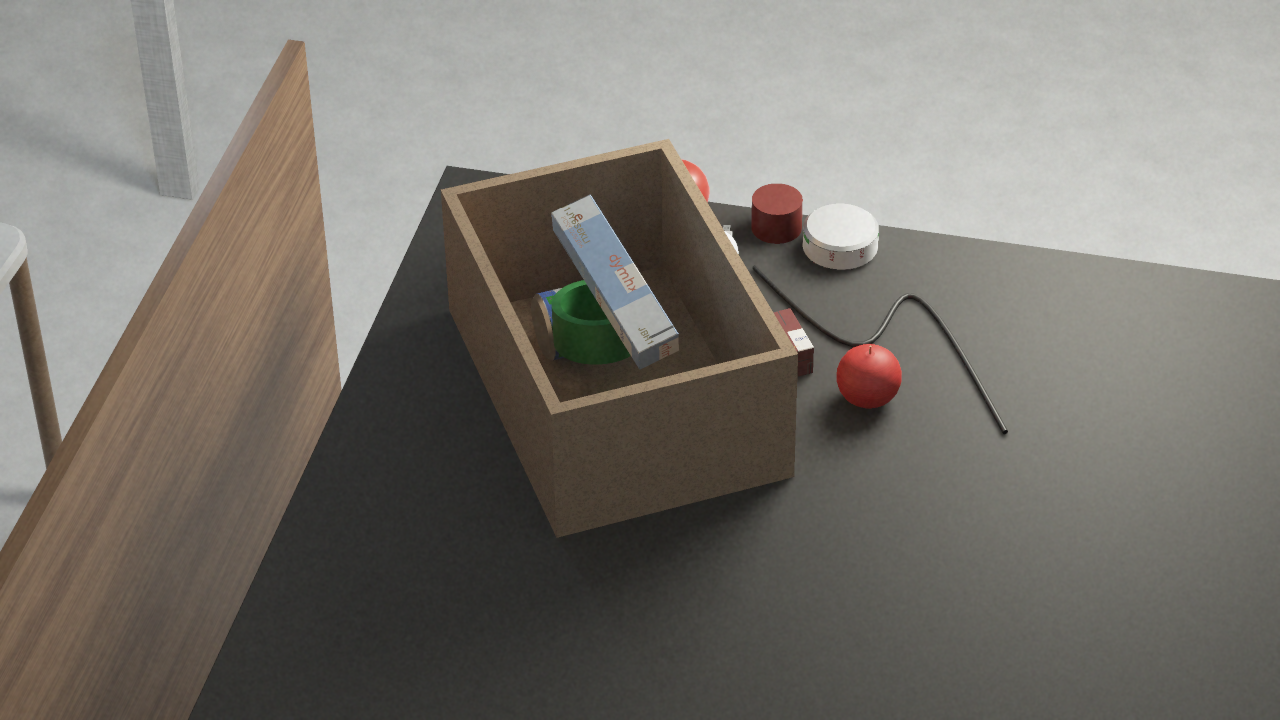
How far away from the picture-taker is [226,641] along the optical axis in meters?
2.896

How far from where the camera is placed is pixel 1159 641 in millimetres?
2881

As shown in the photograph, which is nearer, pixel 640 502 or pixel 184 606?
pixel 640 502

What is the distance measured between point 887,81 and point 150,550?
1.947 metres

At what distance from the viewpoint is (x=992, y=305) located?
10.709 ft

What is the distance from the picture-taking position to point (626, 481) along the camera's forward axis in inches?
117.39

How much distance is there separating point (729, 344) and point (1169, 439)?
47.3cm

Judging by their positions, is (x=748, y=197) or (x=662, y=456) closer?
(x=662, y=456)

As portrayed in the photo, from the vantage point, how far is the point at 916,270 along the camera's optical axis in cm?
331.1

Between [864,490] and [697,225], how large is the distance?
34.0 centimetres

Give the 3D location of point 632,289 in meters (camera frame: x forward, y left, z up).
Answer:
(3.032, 0.008, 0.073)

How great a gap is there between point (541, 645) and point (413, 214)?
1.698 m

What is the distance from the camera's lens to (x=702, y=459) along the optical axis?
299.9cm

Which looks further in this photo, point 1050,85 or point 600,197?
point 1050,85

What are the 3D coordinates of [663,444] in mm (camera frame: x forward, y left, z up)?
(2966, -24, -85)

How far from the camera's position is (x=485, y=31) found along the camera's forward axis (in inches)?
190.98

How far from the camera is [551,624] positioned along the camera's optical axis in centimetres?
290.8
